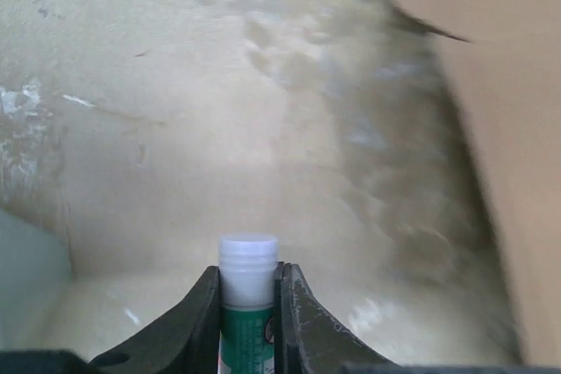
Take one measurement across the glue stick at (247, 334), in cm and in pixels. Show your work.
Real span ≈ 1.0 cm
Edge pixels: (221, 334), (272, 334)
Apparent span = 272 - 221 = 51 px
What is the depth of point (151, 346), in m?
0.078
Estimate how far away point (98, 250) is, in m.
0.193
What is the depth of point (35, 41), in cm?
18.4
